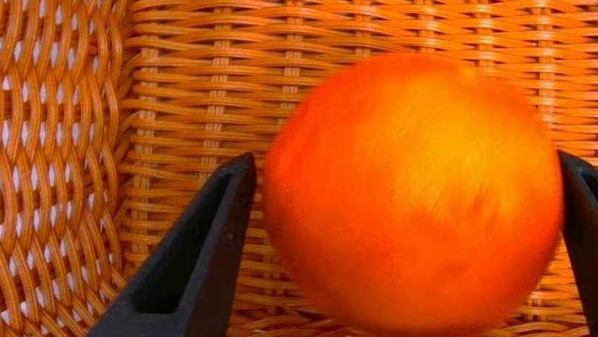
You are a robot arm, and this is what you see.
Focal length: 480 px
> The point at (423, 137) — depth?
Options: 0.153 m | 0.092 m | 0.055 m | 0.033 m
0.092 m
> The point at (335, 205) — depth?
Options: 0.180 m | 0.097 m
0.097 m
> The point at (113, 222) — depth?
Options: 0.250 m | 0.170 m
0.170 m
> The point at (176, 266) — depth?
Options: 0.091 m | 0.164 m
0.091 m
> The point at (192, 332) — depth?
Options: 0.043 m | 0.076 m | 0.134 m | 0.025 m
0.076 m
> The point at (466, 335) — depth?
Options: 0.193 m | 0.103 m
0.103 m
